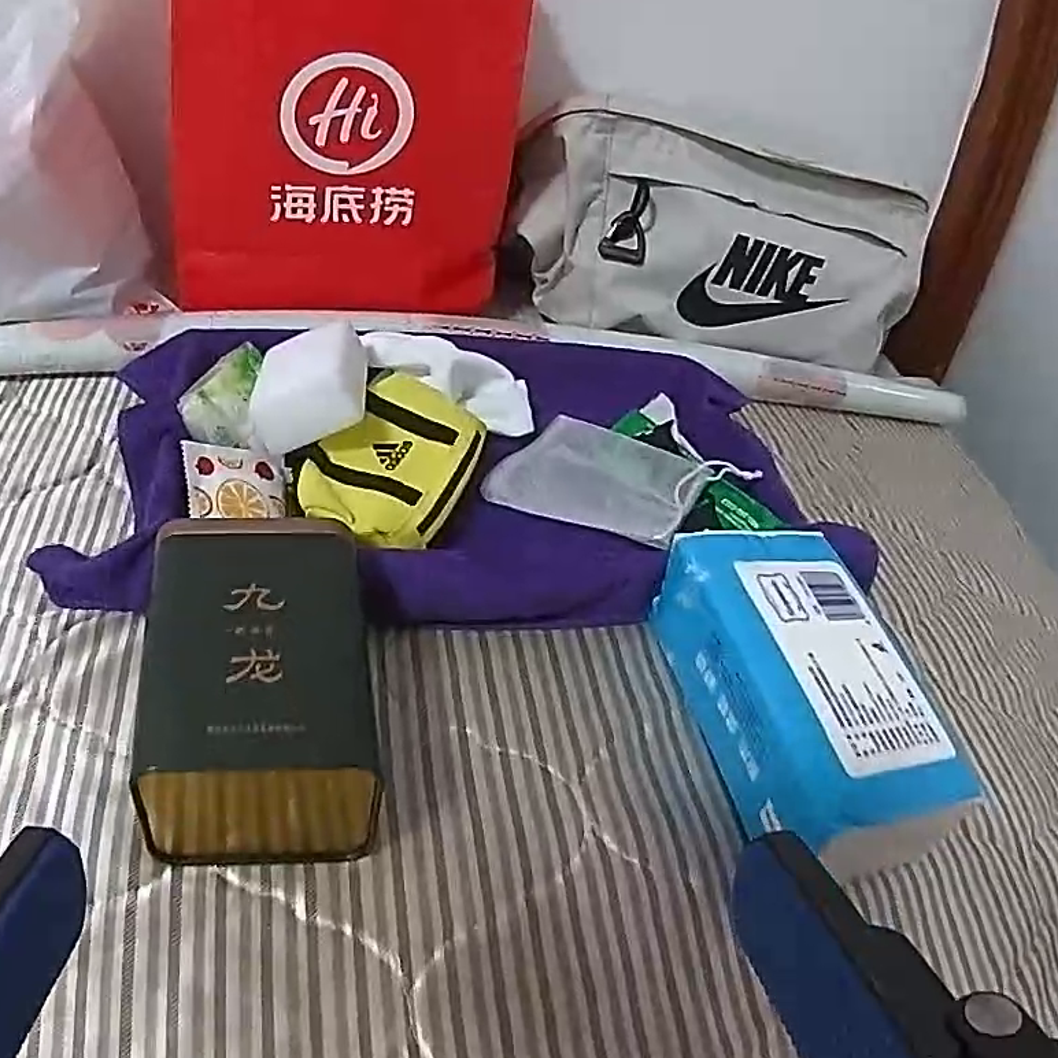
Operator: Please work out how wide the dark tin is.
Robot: Measured across, the dark tin comes to 79 mm.
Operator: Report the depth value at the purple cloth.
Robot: The purple cloth lies at roughly 371 mm from the camera.
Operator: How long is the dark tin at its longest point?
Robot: The longest measurement of the dark tin is around 130 mm.
